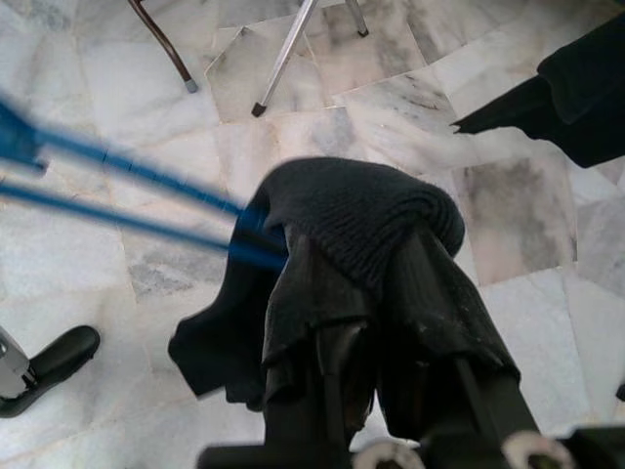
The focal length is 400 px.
Input: closer to camera: pixel (585, 394) or pixel (432, 73)?
Output: Pixel (585, 394)
Input: Could you estimate how far pixel (94, 55) is from the camera? Round it.
Output: 101 centimetres
Input: Pixel (94, 55) and pixel (383, 84): distance? Round it.
Output: 75 centimetres
Input: How far off is pixel (537, 247) from whoever took this picture? Round it.
Output: 99 centimetres
Input: Guess how far pixel (383, 84) is from the lens. Round it.
Output: 111 centimetres
Input: Where along the depth axis is pixel (117, 106), counting from the camera? Round it.
Output: 96 centimetres
